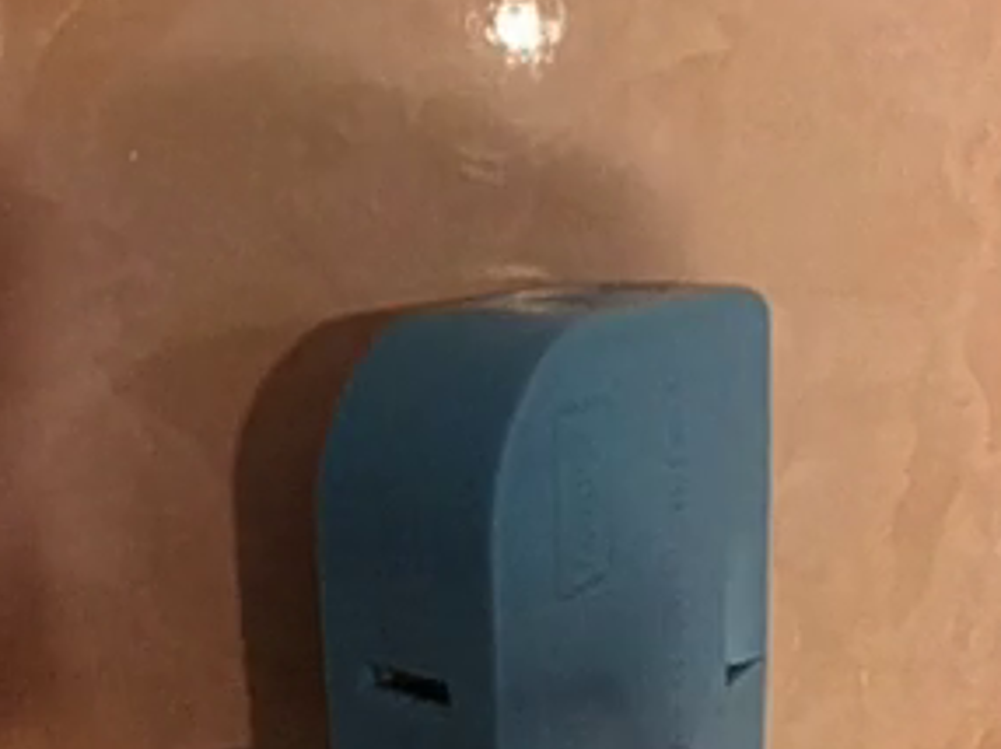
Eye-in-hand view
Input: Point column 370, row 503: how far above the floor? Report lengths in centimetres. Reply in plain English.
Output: Measured up from the floor, point column 370, row 503 is at 2.1 centimetres.
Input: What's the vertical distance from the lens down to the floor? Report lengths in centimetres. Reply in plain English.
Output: The lens's height over the floor is 10.1 centimetres.
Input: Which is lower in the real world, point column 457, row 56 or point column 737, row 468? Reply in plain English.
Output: Of point column 457, row 56 and point column 737, row 468, point column 457, row 56 is lower.
